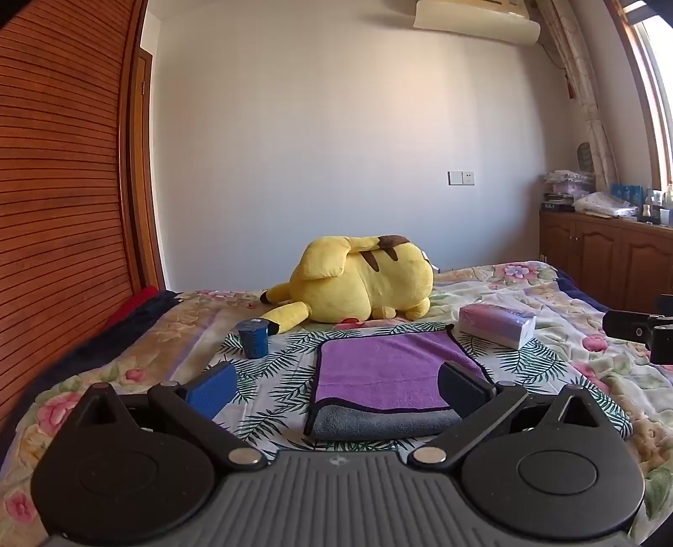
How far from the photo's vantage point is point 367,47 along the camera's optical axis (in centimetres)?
148.8

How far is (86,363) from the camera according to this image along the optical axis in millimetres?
481

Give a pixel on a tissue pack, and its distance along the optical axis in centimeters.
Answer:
(496, 326), 57.5 centimeters

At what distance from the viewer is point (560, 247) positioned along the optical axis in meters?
1.563

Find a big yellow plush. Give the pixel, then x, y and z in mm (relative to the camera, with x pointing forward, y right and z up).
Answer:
(362, 286), at (807, 58, 13)

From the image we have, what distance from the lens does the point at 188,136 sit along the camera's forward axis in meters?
1.624

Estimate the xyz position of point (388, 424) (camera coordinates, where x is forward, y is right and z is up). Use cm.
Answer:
(36.5, 6.1, -16.6)

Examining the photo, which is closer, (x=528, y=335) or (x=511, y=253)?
(x=528, y=335)

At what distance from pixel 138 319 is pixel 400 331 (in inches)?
27.27

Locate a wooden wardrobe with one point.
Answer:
[63,189]

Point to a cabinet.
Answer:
(610,261)

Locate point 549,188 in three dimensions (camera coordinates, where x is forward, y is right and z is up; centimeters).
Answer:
(162.8, 136.8, 67.6)

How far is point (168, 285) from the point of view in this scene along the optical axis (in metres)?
1.898

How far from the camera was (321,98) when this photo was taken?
1.587 m

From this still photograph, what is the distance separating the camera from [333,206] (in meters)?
1.769

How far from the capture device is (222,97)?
1.564 meters

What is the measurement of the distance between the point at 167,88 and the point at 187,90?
16.9 cm

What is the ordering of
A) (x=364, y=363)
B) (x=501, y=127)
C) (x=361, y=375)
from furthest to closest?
(x=501, y=127)
(x=364, y=363)
(x=361, y=375)

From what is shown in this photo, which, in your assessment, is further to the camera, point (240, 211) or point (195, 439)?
point (240, 211)

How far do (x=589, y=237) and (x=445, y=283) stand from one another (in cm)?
103.4

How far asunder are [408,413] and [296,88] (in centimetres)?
184.1

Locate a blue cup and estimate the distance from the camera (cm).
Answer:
(253, 338), 59.0 cm

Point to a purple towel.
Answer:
[387,370]
